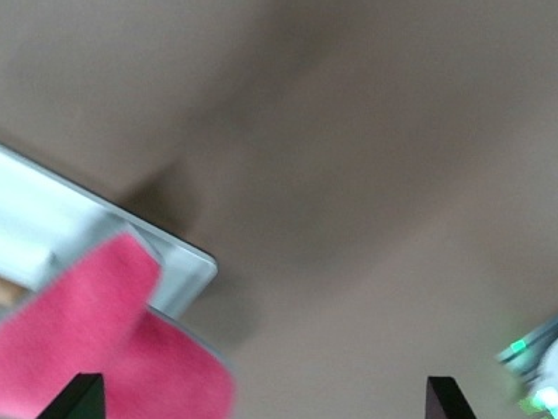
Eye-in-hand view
Looking through the camera, the point at <26, 173> is about 41.0 cm away.
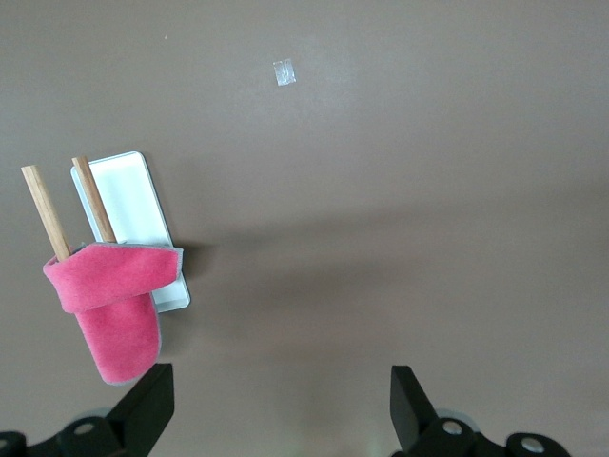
Looking through the camera, the point at <153, 170> is about 52.2 cm away.
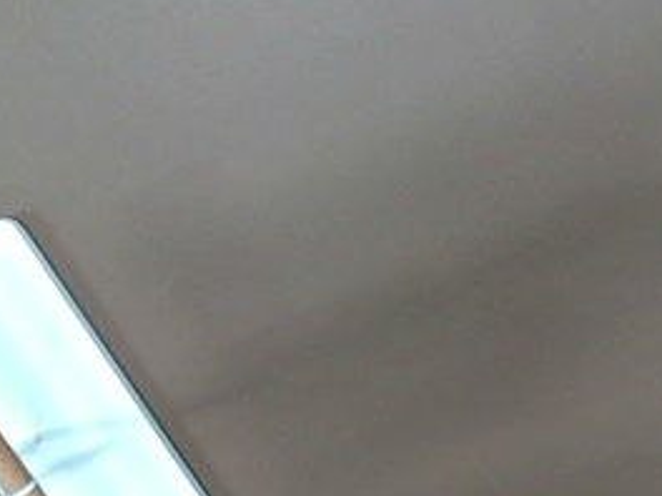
Looking through the camera, the point at <339, 196> is about 53.1 cm away.
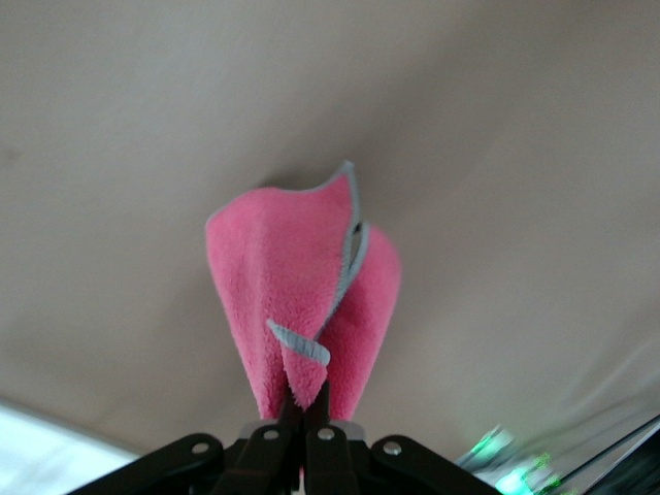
Looking through the camera, the point at <25, 224> is about 34.8 cm away.
